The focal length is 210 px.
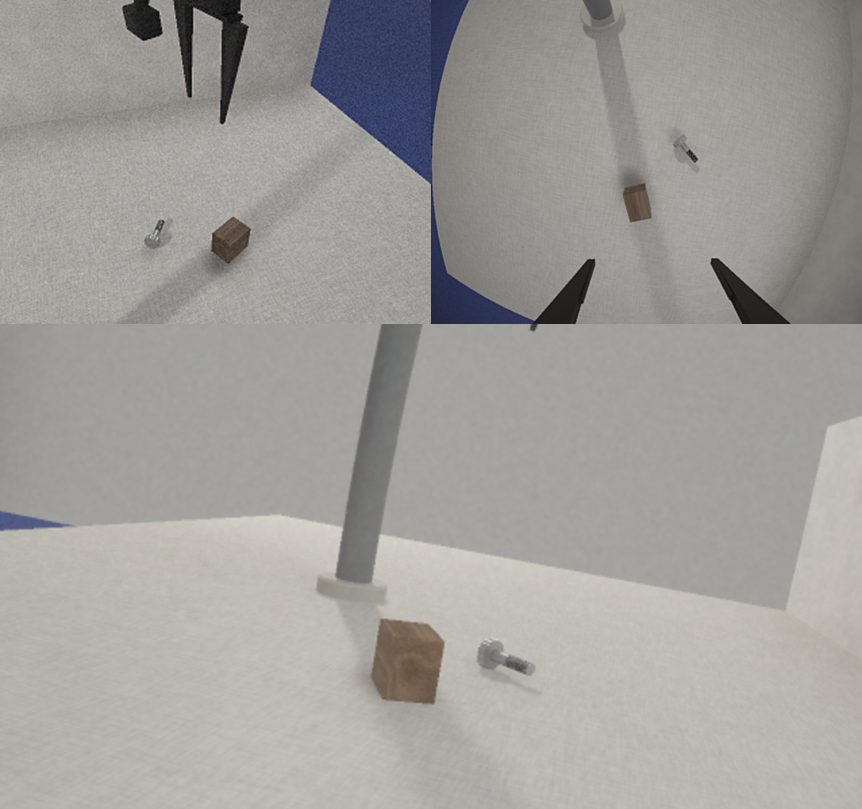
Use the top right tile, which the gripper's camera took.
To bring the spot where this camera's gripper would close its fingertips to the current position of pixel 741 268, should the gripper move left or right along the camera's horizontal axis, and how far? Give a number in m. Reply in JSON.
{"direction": "right", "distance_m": 0.234}

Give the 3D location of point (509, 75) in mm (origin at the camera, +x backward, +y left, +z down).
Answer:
(-382, 308, -194)

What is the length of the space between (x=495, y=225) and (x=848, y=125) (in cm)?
99.6

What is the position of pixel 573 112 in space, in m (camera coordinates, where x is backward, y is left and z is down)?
(-0.397, 0.145, -0.098)

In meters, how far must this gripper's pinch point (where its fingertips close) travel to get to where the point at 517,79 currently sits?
0.46

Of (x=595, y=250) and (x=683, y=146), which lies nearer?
(x=683, y=146)

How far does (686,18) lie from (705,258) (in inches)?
20.96

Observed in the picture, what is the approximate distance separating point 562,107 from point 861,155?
2.410ft

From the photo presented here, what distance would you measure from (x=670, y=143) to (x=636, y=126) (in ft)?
0.24

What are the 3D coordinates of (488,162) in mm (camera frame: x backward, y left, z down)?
(-410, 380, 3)

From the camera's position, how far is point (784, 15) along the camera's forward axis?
1.186 feet

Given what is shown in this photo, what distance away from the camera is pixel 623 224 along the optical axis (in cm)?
43.1

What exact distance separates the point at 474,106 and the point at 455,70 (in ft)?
0.49

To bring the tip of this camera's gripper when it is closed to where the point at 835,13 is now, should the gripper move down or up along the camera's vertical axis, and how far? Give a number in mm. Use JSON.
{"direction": "up", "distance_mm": 519}

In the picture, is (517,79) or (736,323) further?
(736,323)

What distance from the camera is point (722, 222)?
1.418 feet

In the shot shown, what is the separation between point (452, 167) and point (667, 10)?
2.198 ft

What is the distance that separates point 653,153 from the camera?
410mm

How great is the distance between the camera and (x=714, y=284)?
0.46 m

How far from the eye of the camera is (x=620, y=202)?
0.42 metres

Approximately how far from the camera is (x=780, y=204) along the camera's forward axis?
42.9 centimetres

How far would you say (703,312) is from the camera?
18.64 inches

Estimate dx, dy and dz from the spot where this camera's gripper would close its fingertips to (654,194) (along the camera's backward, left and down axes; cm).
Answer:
(-30.2, -1.1, 0.3)

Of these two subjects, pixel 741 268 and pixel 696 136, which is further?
pixel 741 268

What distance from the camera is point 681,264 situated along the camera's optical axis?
447 mm
